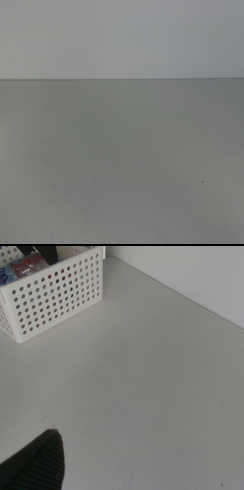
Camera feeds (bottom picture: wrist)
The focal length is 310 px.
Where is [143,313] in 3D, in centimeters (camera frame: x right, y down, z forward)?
(5.1, -13.0, 72.9)

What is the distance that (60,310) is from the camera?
664mm

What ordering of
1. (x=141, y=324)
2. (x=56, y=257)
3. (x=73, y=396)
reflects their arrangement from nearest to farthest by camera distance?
(x=73, y=396) → (x=56, y=257) → (x=141, y=324)

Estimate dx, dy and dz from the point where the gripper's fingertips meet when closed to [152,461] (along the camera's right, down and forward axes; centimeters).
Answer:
(3.2, 10.9, 34.3)

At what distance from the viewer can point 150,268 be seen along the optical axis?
812 mm

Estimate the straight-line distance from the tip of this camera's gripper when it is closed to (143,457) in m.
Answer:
0.363

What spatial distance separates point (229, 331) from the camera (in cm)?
68.3

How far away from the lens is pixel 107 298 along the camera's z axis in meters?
0.771

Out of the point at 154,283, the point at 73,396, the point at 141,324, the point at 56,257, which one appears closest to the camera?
the point at 73,396

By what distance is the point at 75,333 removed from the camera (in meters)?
0.671

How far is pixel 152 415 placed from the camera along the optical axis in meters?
0.522

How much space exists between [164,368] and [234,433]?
7.15 inches

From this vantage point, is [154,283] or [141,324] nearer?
[141,324]

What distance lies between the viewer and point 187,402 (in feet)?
1.776

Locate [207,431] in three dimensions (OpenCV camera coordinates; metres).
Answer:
(0.141, 0.105, 0.501)

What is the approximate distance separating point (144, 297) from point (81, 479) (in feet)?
1.601

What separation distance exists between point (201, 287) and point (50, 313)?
13.80 inches

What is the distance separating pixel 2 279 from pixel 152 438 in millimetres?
436

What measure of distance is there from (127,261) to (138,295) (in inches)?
6.03

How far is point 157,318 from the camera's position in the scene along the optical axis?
717 mm

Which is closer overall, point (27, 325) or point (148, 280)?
point (27, 325)

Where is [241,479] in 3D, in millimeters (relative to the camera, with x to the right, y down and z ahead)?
(176, 164, 444)

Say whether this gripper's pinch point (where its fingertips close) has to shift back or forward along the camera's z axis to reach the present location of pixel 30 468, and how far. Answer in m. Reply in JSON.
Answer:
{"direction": "back", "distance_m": 0.029}

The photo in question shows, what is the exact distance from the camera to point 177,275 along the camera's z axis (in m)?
0.752

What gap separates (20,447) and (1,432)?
0.149ft

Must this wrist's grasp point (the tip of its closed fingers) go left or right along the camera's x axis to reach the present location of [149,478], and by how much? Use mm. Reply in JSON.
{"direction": "right", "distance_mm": 27}

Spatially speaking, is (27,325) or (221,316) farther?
(221,316)
